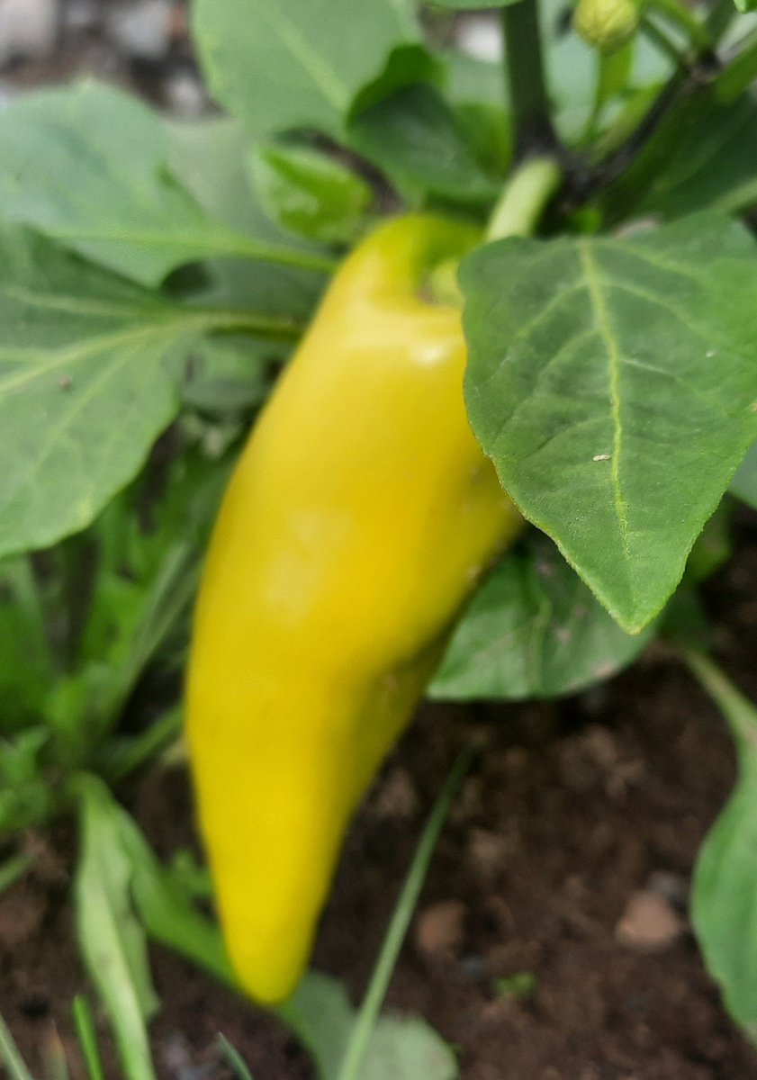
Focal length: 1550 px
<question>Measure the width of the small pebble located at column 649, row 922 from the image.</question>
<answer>1.2cm</answer>
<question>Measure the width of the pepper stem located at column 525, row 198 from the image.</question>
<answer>0.8cm</answer>
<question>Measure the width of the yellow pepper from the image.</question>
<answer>4.0cm</answer>
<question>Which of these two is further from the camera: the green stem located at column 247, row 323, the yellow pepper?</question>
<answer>The green stem</answer>
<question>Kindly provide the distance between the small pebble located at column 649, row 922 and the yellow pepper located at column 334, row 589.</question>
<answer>9.2cm</answer>
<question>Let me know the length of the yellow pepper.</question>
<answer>12.6cm</answer>
